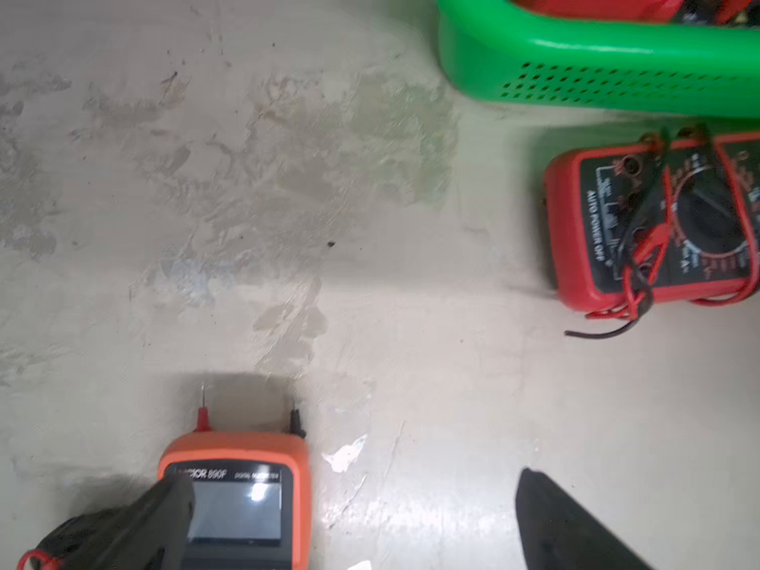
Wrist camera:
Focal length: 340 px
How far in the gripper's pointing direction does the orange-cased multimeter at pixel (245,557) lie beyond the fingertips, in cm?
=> 3.7
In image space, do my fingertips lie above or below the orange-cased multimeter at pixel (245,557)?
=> above
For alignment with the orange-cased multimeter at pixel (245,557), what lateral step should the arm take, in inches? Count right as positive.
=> -2.2
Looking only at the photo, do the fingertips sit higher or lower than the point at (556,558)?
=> higher
